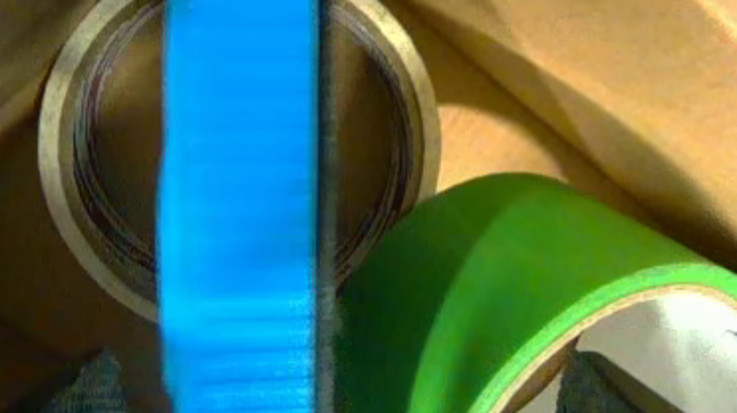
TCP to the green tape roll near (513,259) along tool axis: 33 millimetres.
L/R offset to the green tape roll near (513,259): Right by 32 millimetres.
the tan tape roll near (102,96) horizontal side vs hand: Left.
tool tip to the tan tape roll near (102,96) along axis: 75 millimetres.
Fingers up or down in cam image for the tan tape roll near (102,96): Up.
